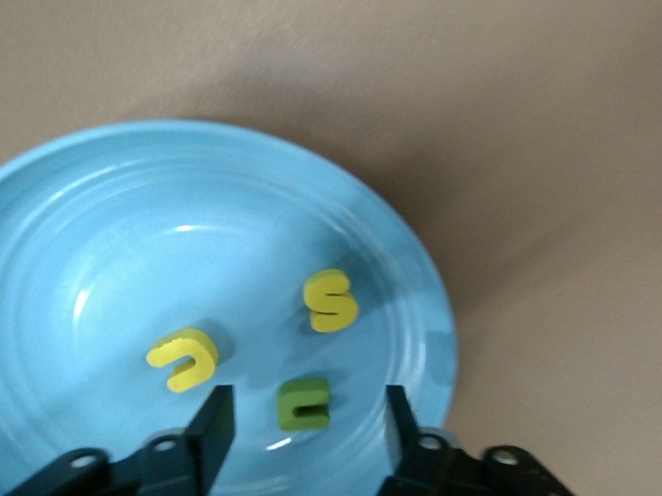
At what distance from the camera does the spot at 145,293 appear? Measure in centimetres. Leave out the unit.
15.4
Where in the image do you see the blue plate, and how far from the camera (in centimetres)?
93,207, 13.8 cm
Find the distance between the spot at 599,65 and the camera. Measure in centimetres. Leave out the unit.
14.5
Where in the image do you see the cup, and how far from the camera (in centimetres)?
no cup visible
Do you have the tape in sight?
no
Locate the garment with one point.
no garment visible
